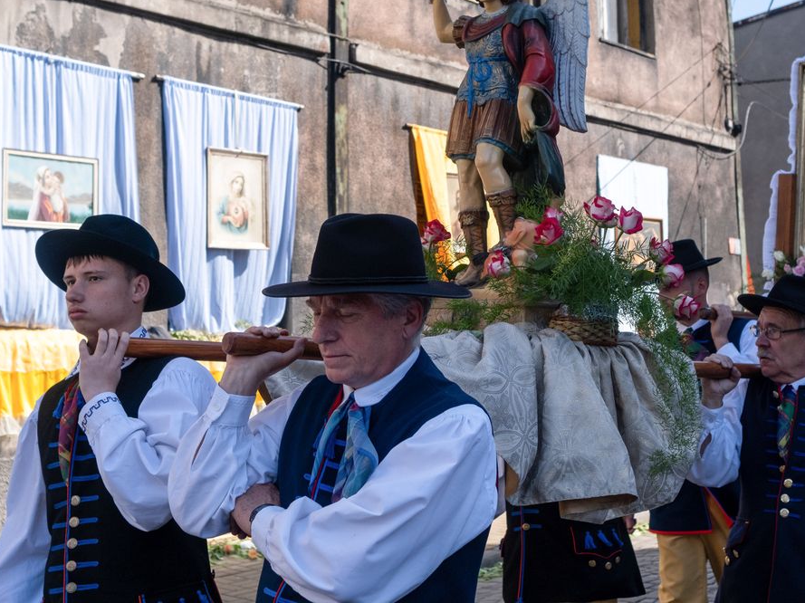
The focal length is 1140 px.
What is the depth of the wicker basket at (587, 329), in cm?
375.0
